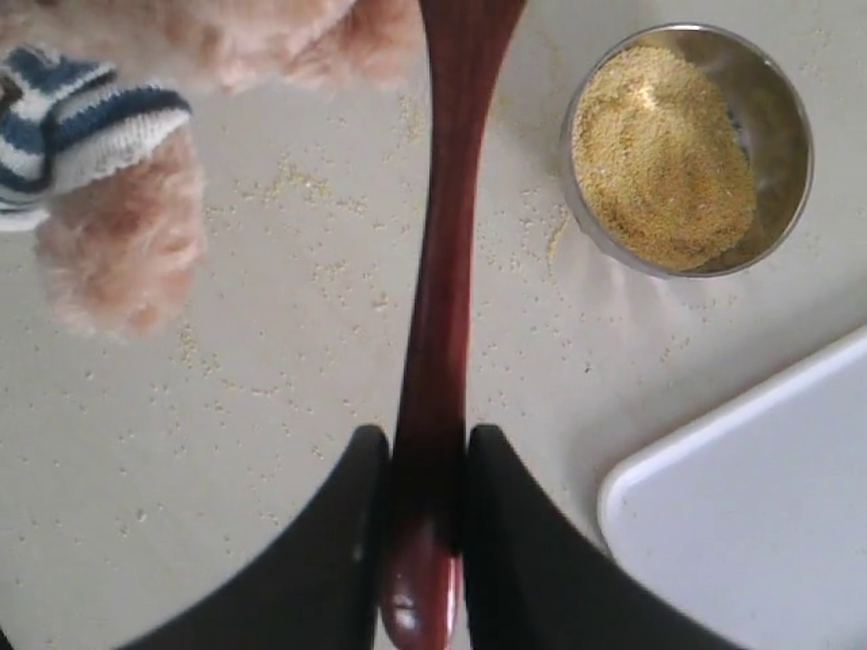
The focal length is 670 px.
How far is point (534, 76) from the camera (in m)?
0.422
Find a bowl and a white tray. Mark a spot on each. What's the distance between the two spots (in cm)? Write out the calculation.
Bowl: at (766, 107), depth ≈ 37.5 cm
White tray: at (736, 515), depth ≈ 41.4 cm
Offset in the image plane ≈ 24.0 cm
Depth offset = 41.4 - 37.5 = 3.9 cm
Straight-line distance = √(offset in the image plane² + depth offset²) = √(24.0² + 3.9²) = 24.3 cm
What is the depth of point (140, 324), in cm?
20.6
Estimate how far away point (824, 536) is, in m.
0.419
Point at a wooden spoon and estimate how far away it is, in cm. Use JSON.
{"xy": [468, 30], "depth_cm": 11.5}
